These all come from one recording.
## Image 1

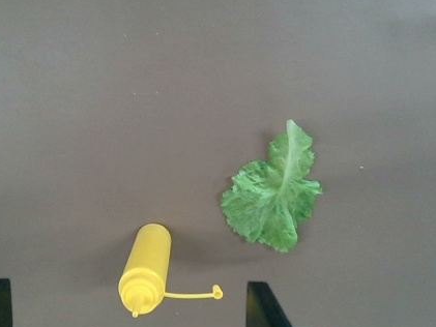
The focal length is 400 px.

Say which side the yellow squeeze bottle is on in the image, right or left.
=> Left.
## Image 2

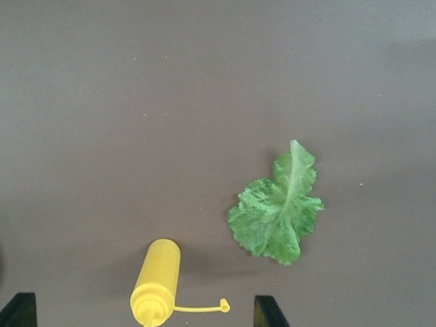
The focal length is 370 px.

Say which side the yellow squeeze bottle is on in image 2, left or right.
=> Left.
